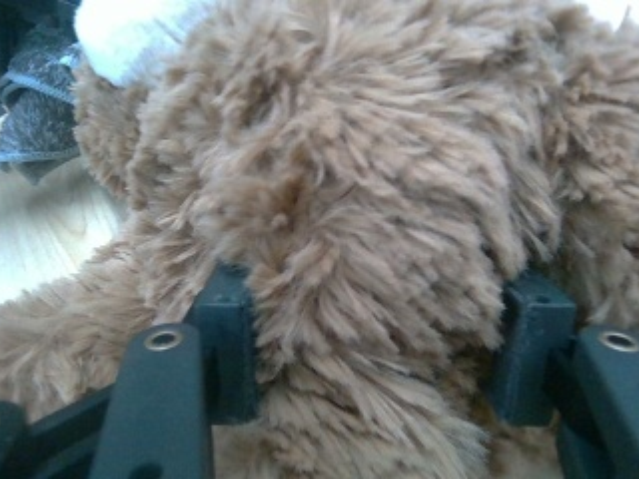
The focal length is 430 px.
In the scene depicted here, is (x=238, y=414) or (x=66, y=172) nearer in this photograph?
(x=238, y=414)

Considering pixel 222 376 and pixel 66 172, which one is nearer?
pixel 222 376

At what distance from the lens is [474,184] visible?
0.237 feet

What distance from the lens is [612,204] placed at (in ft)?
0.248

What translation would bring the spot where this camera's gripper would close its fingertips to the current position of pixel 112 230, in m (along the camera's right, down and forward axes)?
(-0.130, -0.014, 0.140)

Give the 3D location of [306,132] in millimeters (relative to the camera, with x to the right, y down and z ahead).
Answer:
(-2, -19, 78)

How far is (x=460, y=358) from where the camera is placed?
83mm

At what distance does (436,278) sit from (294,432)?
0.124 ft

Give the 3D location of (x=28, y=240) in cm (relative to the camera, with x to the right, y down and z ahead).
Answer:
(-18.1, 0.1, 27.1)

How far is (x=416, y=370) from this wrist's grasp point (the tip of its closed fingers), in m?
0.037

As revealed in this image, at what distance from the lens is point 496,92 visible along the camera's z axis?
78 millimetres

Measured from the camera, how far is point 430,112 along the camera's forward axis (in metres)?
0.077

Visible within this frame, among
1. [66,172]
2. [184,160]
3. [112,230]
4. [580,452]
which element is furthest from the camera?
[66,172]

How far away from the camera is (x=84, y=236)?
0.841 ft

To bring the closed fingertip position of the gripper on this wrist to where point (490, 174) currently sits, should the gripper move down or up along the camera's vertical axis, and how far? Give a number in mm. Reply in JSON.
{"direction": "up", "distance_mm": 19}

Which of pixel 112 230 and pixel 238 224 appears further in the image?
pixel 112 230

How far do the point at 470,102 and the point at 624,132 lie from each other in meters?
0.028

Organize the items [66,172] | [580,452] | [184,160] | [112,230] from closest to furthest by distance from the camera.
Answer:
[580,452], [184,160], [112,230], [66,172]

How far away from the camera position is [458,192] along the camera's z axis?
0.235 feet

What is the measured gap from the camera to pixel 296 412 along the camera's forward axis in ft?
0.257

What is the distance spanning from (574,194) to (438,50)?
0.037 m

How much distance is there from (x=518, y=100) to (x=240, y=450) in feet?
0.277

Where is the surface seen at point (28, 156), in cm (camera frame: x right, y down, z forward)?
(-17.2, -4.9, 25.7)

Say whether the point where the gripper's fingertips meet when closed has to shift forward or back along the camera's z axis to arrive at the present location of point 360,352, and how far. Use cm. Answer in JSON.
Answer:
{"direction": "back", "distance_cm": 3.5}

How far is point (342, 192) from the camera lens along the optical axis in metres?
0.076

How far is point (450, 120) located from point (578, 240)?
0.110ft

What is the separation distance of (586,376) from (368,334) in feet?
0.110
